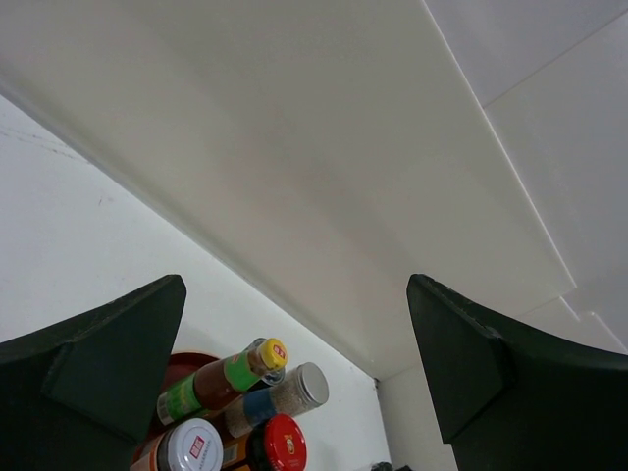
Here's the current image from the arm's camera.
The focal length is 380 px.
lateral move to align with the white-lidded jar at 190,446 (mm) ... 109 to the left
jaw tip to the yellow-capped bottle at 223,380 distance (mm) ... 310
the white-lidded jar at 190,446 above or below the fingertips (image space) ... below
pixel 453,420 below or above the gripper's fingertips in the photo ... below
